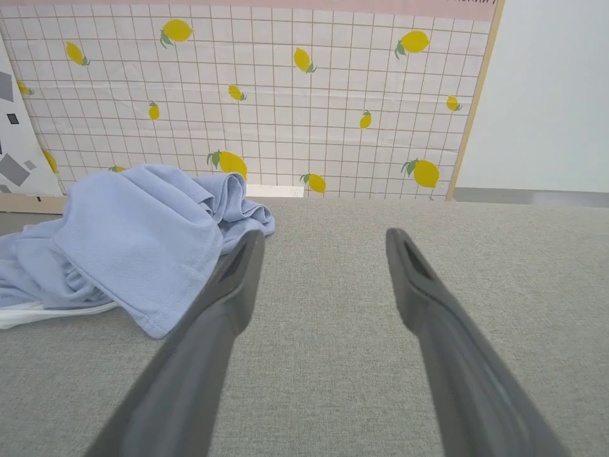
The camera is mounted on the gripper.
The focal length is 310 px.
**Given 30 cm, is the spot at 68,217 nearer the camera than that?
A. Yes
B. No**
A

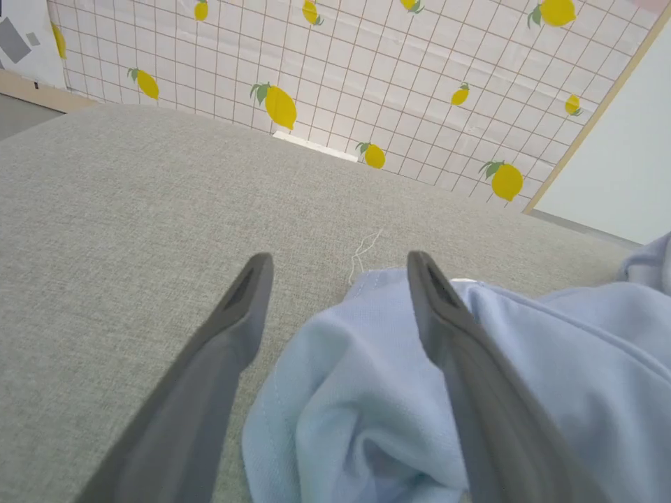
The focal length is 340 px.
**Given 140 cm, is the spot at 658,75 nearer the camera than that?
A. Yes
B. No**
A

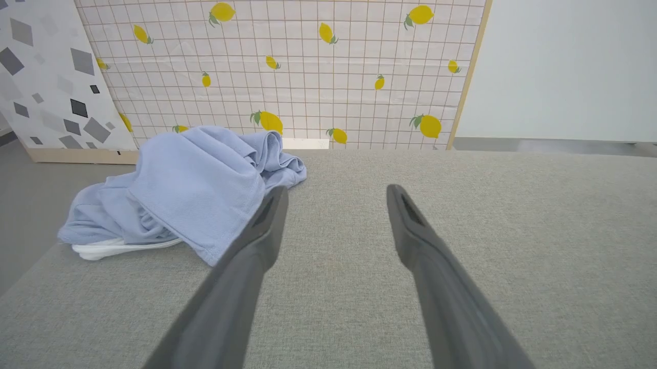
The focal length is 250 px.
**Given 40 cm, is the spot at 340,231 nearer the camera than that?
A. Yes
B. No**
A

